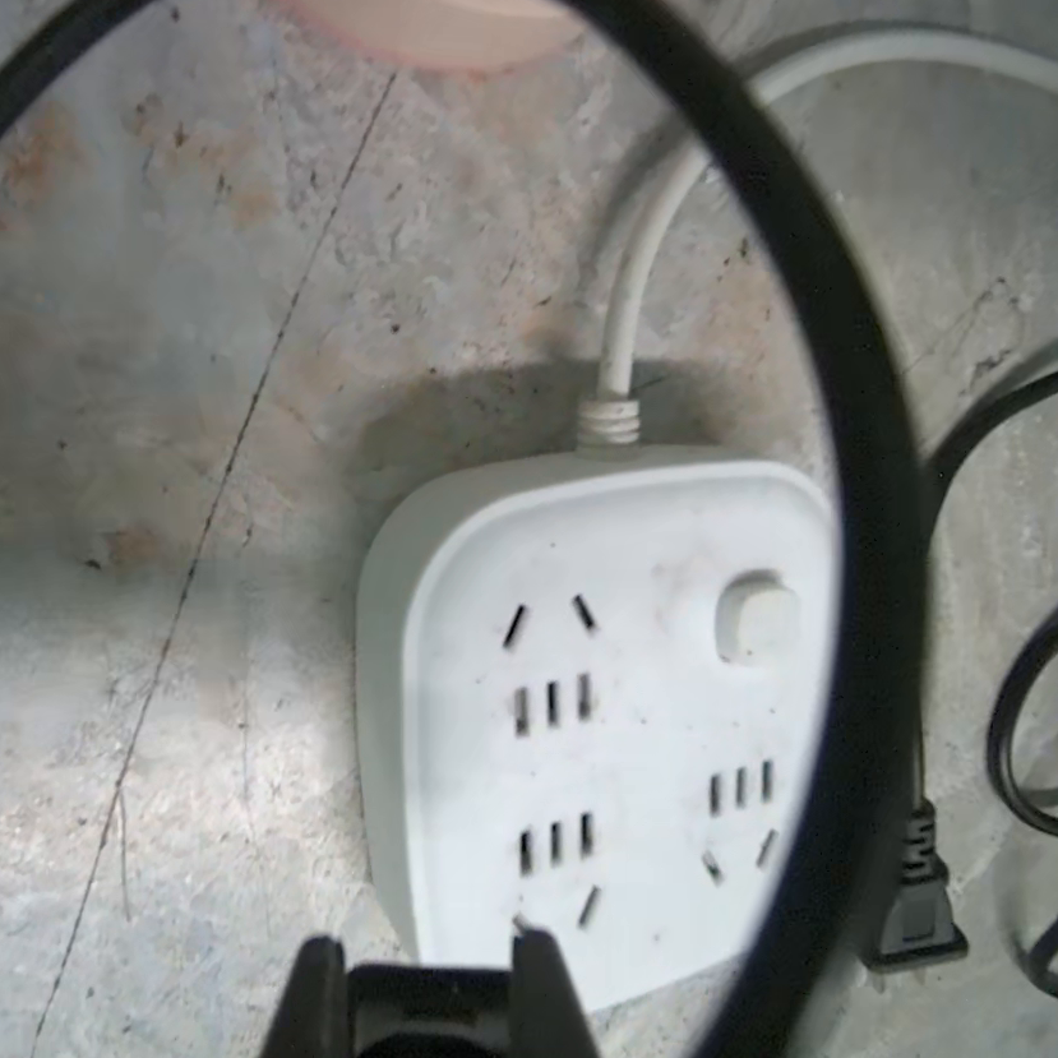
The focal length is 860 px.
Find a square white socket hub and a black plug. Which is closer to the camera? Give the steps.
Square white socket hub: at (591, 601), depth ≈ 15.2 cm
Black plug: at (915, 941), depth ≈ 21.5 cm
Depths: 15.2 < 21.5
Answer: square white socket hub
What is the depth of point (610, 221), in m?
0.176
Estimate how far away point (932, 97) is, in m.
0.202
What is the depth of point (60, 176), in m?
0.138
